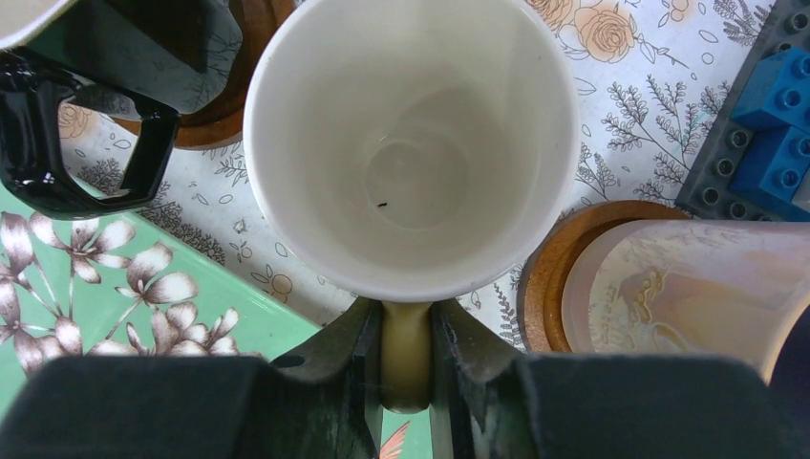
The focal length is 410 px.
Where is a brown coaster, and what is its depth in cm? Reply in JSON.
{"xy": [575, 231], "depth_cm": 20.5}
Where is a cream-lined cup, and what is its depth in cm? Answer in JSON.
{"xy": [412, 119], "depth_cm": 14.6}
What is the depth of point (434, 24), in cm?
11.0
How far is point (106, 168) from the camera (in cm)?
21.0
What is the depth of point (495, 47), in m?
0.11
